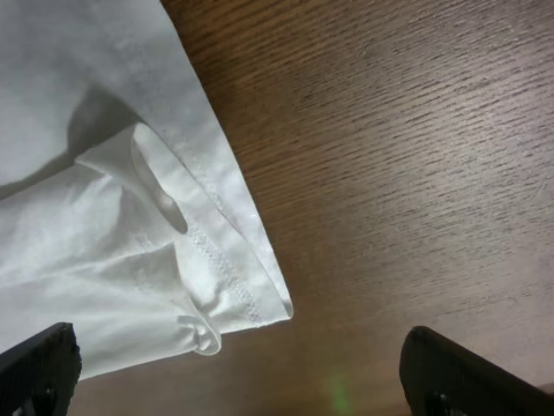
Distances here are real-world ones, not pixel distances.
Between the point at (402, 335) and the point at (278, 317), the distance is 74 mm.
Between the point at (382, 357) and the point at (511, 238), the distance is 98 mm.
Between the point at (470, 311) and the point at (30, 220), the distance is 221 mm.
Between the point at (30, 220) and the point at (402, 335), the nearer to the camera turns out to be the point at (30, 220).
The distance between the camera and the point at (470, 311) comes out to 208 mm.
